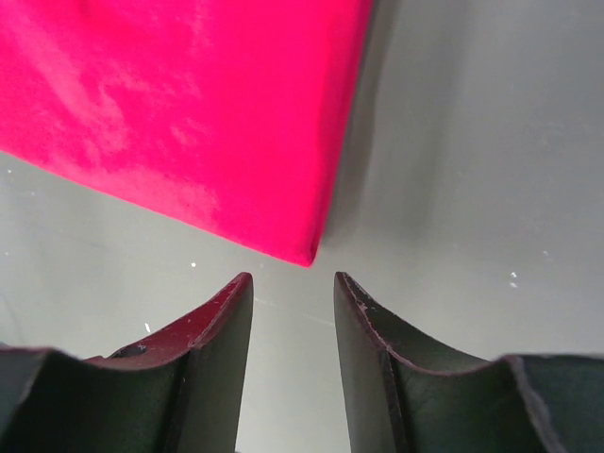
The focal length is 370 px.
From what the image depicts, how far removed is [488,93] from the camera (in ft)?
0.42

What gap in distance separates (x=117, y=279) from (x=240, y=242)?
0.14 m

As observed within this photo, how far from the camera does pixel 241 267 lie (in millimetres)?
212

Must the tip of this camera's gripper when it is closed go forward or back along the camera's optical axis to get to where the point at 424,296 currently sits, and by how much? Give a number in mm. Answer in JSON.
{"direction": "forward", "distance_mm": 27}

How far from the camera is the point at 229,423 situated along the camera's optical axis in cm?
10.1

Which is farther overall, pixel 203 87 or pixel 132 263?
pixel 132 263

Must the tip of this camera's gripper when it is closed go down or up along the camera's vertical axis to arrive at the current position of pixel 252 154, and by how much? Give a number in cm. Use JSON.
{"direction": "up", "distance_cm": 5.2}

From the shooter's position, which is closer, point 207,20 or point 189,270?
point 207,20

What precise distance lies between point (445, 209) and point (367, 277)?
0.05 metres

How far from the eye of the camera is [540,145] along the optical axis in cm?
13.0

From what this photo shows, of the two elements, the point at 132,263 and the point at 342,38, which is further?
the point at 132,263

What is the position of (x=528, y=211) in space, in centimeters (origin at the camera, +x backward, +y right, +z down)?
(-14.1, 8.8, -0.7)

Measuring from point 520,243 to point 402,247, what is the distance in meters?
0.05

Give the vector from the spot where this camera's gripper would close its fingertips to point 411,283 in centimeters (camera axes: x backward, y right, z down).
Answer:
(-2.6, 5.6, 0.5)

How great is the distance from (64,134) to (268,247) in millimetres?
122

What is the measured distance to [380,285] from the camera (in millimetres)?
182

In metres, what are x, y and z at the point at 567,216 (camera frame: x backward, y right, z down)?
(-0.137, 0.100, -0.005)

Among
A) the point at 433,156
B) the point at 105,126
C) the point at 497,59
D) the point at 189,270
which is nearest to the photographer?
the point at 497,59

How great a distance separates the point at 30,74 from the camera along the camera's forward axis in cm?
17.7

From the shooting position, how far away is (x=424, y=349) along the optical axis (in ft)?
0.26

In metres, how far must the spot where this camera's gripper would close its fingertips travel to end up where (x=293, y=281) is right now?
0.05

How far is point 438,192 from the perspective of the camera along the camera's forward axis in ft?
0.49

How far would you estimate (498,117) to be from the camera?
13.1 centimetres

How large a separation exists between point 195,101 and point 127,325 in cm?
20.4

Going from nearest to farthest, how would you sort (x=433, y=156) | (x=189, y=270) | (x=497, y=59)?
1. (x=497, y=59)
2. (x=433, y=156)
3. (x=189, y=270)

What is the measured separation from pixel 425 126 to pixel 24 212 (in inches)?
11.09

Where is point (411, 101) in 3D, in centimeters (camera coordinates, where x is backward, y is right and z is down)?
(-13.9, 4.1, -4.8)
